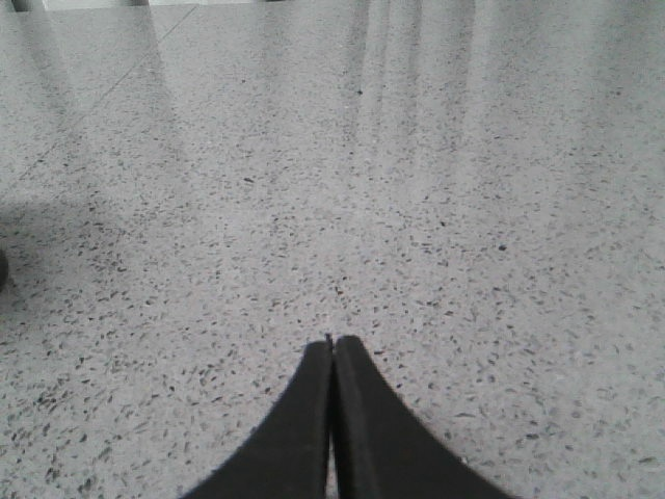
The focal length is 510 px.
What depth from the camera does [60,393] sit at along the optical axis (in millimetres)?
161

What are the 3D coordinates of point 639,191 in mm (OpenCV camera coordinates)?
(135, -21, 230)

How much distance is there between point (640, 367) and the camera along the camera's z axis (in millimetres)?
155

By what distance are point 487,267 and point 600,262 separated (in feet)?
0.137

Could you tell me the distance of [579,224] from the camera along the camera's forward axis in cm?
21.3

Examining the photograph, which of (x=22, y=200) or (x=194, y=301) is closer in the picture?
(x=194, y=301)

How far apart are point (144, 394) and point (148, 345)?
2.0 cm

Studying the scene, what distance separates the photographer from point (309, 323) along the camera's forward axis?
178 mm

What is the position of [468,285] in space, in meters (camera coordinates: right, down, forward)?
(0.049, 0.017, 0.188)

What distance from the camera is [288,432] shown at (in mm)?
76

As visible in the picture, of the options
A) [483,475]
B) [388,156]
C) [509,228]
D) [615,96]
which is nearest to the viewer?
[483,475]

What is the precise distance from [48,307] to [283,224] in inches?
3.80

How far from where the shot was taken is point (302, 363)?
3.93 inches

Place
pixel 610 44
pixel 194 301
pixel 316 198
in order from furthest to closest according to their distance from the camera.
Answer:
1. pixel 610 44
2. pixel 316 198
3. pixel 194 301

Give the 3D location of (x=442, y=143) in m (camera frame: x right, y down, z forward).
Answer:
(0.057, -0.051, 0.277)

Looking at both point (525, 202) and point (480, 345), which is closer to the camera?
point (480, 345)

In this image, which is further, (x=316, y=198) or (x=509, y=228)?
(x=316, y=198)

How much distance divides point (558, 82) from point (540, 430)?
0.260m

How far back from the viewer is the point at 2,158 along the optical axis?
0.292 m

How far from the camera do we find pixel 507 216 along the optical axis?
0.724ft

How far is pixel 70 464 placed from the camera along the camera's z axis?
14.2cm

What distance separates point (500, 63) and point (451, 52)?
4.2 cm

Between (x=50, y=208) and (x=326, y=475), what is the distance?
0.764 feet
